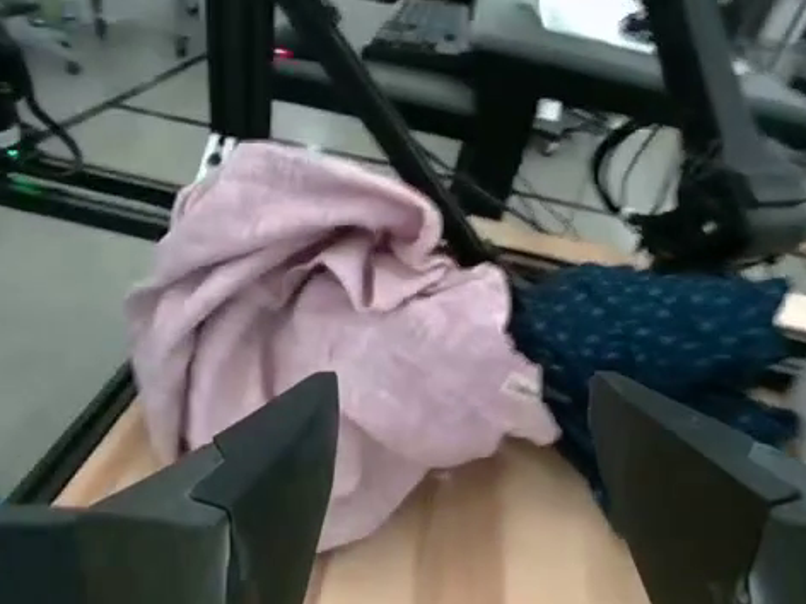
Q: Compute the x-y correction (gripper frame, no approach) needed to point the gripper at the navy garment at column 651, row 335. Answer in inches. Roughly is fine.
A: 5 inches right, 3 inches down
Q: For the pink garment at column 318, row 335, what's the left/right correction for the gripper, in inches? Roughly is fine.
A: 2 inches left
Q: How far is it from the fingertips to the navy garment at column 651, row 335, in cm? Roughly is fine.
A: 25 centimetres
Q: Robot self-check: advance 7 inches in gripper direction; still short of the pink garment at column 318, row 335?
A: No
